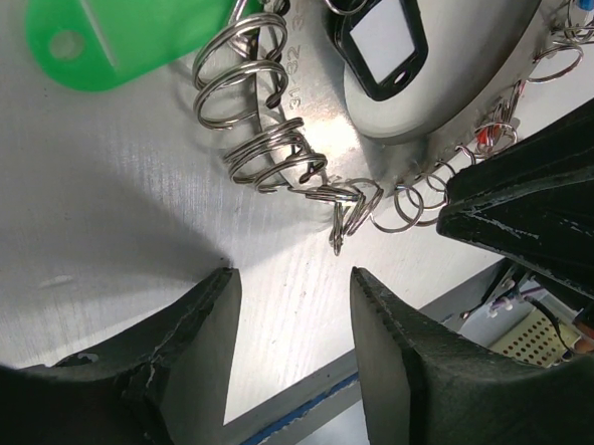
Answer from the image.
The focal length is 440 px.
**Along the viewing direction, how far away is the spot at (299, 54)? Tell me briefly.**
Looks like 0.113 m.

**Quick one: how much further out is the spot at (166, 297) than the spot at (217, 85)? Tell me briefly.**
About 0.043 m further away.

**closest to cam between the spot at (292, 191) and the spot at (27, 151)? Tell me briefly.**
The spot at (27, 151) is closer.

